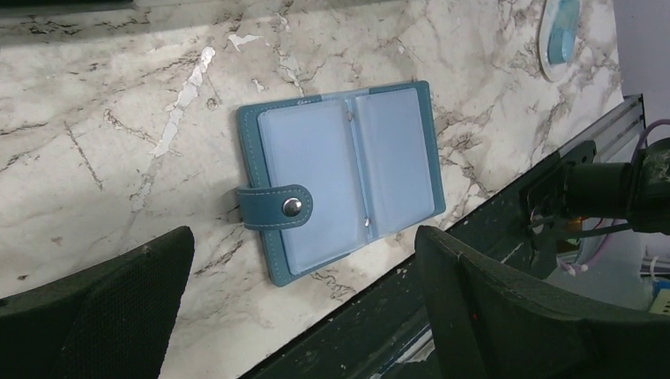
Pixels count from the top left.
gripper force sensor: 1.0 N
> depth from camera for pixel column 501, row 190
Measure in millimetres. No need to be exact.
About 382 mm.
> Camera-wise, pixel column 534, row 291 or the holder at column 302, row 239, which is closer?
Pixel column 534, row 291, I think.
> Estimate depth: pixel column 13, row 5. Measure in millimetres. No need to be exact.
Looks like 121 mm.
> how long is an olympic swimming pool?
an olympic swimming pool is 50 metres long.
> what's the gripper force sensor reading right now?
the gripper force sensor reads 1.0 N.
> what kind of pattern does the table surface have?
marble-like veins
> Need the closer of pixel column 435, row 298 and pixel column 534, row 70 to the camera.
Pixel column 435, row 298 is the nearer one.
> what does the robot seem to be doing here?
handling a small blue wallet
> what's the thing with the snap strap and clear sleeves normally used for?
it's normally used for keeping cards or photos together and protected.
